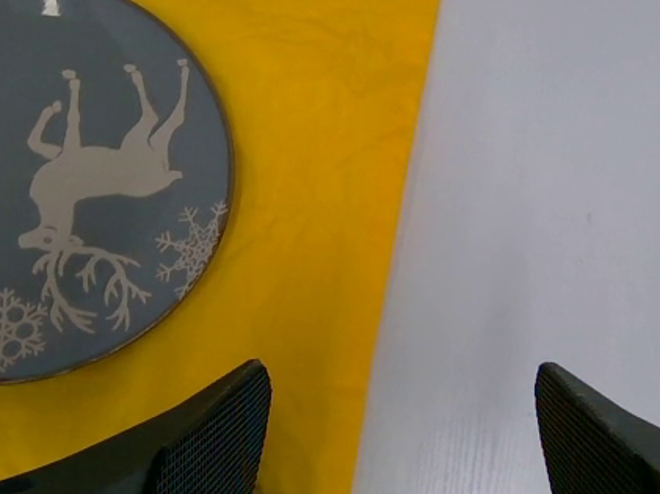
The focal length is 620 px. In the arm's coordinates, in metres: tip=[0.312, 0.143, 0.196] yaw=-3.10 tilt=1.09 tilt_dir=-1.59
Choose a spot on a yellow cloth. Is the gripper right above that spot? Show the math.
Yellow cloth: at (308, 22)
Spot straight below the gripper: (364, 408)
Error right in the picture ~ -0.038 m
Error up in the picture ~ 0.218 m
Picture right, in the arm's axes = (cos(yaw), sin(yaw)) = (cos(-3.10), sin(-3.10)) = (-0.999, -0.042)
Picture up, in the arm's axes = (-sin(yaw), cos(yaw)) = (0.042, -0.999)
Move = error right * picture right + error up * picture up = -0.038 * (-0.999, -0.042) + 0.218 * (0.042, -0.999) = (0.047, -0.216) m
Target = tip + move = (0.312, 0.143) + (0.047, -0.216) = (0.359, -0.073) m
Distance to move = sqrt(0.047**2 + (-0.216)**2) = 0.221 m
Lined up (within 0.02 m)? 0.221 >= 0.02, so no
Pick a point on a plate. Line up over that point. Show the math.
Plate: at (71, 163)
Spot straight below the gripper: (364, 408)
Error right in the picture ~ -0.156 m
Error up in the picture ~ 0.124 m
Picture right, in the arm's axes = (cos(yaw), sin(yaw)) = (cos(-3.10), sin(-3.10)) = (-0.999, -0.042)
Picture up, in the arm's axes = (-sin(yaw), cos(yaw)) = (0.042, -0.999)
Move = error right * picture right + error up * picture up = -0.156 * (-0.999, -0.042) + 0.124 * (0.042, -0.999) = (0.161, -0.117) m
Target = tip + move = (0.312, 0.143) + (0.161, -0.117) = (0.473, 0.026) m
Distance to move = sqrt(0.161**2 + (-0.117)**2) = 0.199 m
Lined up to begin with (within 0.02 m)? 0.199 >= 0.02, so no
